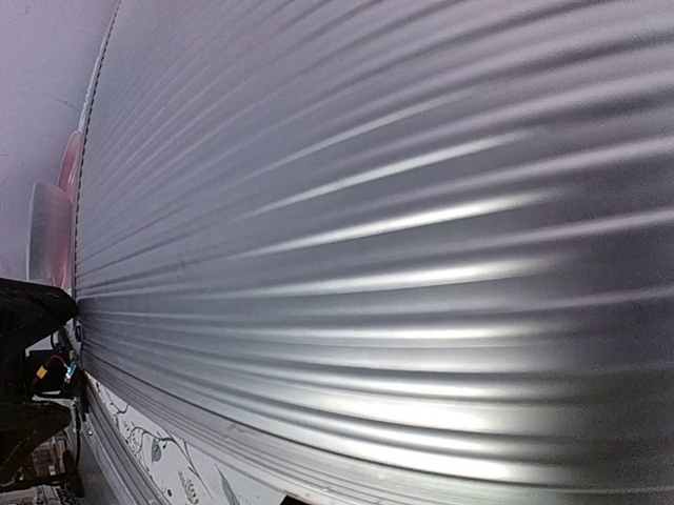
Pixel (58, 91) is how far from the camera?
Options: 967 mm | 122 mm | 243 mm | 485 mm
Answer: 485 mm
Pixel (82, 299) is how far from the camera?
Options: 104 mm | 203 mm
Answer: 104 mm
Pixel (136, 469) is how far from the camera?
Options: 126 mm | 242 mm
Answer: 242 mm
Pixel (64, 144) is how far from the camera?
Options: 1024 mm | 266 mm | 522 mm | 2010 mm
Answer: 522 mm
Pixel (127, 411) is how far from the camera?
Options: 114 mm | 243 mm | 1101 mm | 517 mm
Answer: 243 mm
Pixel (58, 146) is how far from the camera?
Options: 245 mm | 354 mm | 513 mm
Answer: 513 mm
